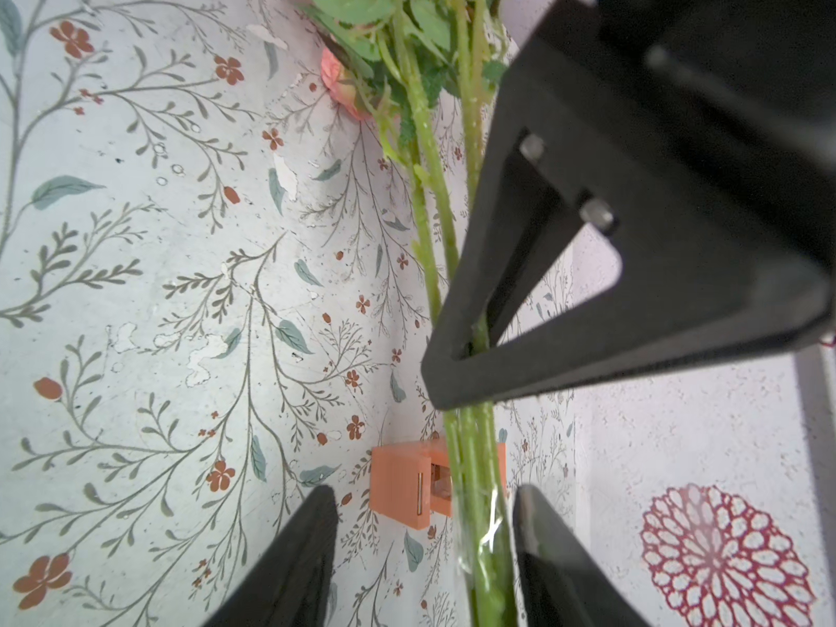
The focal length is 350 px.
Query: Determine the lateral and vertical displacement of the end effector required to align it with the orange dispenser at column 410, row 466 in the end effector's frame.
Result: 0.5 inches left, 4.8 inches down
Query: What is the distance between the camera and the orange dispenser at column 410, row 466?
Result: roughly 10.0 inches
